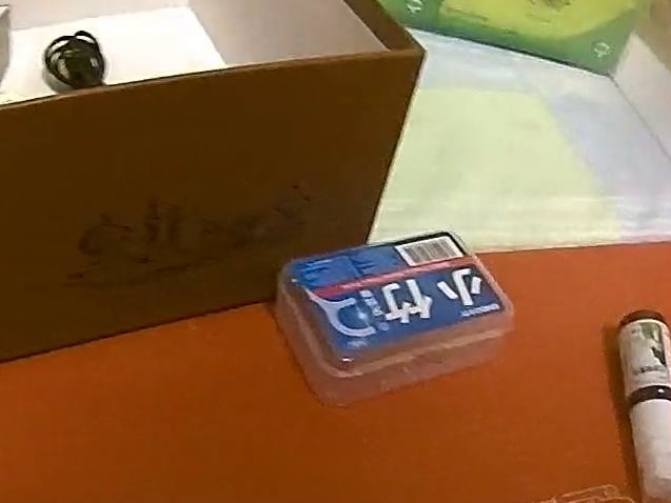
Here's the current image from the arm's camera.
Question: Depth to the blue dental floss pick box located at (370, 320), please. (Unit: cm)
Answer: The depth of the blue dental floss pick box located at (370, 320) is 29cm.

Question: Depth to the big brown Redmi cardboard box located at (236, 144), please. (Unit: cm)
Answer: The depth of the big brown Redmi cardboard box located at (236, 144) is 25cm.

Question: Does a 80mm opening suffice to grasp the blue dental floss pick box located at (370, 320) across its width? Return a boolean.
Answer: True

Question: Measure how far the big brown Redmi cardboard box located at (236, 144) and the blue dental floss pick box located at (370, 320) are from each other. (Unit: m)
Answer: The big brown Redmi cardboard box located at (236, 144) and the blue dental floss pick box located at (370, 320) are 0.08m apart.

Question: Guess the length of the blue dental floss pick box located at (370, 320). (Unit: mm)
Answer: Based on the photo, the length of the blue dental floss pick box located at (370, 320) is estimated at 88mm.

